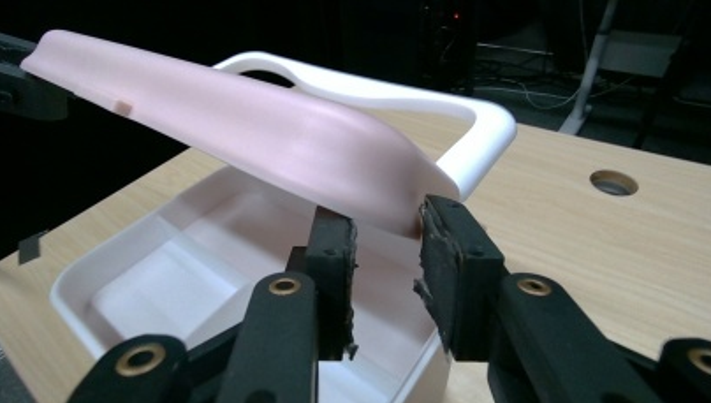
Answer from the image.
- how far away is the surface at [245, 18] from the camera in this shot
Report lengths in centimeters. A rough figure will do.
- About 144 centimetres
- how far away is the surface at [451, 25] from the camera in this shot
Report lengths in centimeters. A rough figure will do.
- About 194 centimetres
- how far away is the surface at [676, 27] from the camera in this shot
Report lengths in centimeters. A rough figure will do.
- About 139 centimetres
